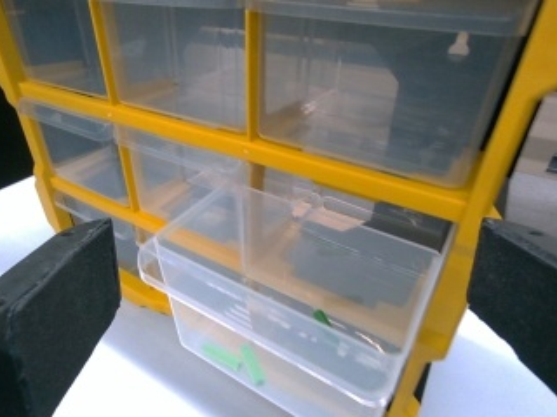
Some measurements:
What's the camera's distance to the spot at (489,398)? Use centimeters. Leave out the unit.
32.1
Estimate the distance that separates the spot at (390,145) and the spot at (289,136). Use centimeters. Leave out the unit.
5.5
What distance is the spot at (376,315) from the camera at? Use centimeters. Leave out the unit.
22.0
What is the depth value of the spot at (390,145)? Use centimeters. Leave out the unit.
18.6
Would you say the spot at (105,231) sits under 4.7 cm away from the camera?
No.
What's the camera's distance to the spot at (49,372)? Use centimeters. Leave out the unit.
6.5
